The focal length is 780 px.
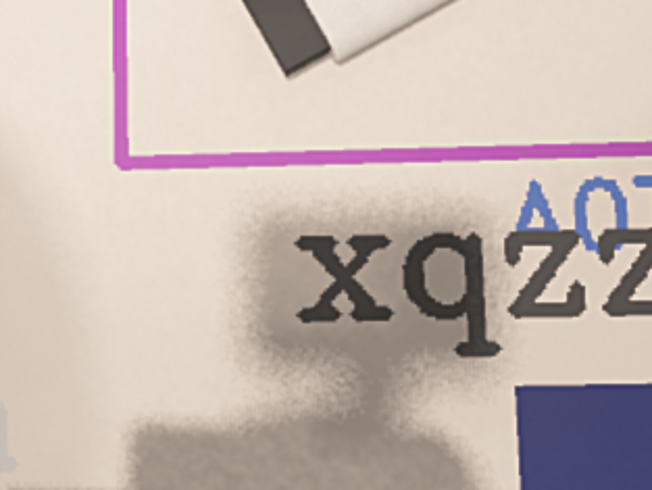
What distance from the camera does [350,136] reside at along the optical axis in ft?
0.581

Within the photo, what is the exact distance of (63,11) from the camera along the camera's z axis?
0.562 ft

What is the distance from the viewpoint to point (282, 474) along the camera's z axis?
179 millimetres

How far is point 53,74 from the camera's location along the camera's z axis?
0.563 feet

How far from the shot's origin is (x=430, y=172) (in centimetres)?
17.9

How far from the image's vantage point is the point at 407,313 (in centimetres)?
18.0

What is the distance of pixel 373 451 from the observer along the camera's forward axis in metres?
0.180

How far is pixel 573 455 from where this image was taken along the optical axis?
18.3 cm

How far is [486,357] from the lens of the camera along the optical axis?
181mm
